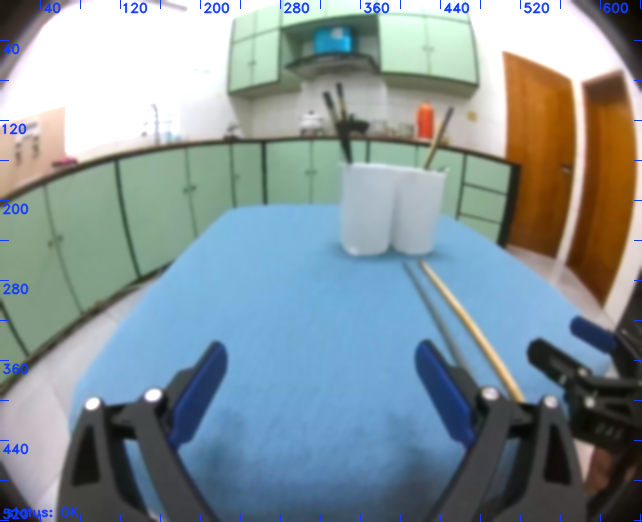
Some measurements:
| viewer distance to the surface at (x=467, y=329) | 19.4 cm |
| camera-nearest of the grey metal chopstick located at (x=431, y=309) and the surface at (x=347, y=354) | the surface at (x=347, y=354) |
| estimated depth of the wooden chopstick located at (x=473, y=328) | 18.7 cm |
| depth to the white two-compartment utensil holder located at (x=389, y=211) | 30.9 cm |
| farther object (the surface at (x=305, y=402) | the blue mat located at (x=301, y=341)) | the blue mat located at (x=301, y=341) |
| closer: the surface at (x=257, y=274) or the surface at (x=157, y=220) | the surface at (x=257, y=274) |
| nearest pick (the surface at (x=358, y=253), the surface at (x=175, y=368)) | the surface at (x=175, y=368) |
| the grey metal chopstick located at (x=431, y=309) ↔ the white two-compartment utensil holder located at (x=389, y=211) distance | 14.7 cm |
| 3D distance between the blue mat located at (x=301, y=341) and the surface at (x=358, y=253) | 17.8 cm |
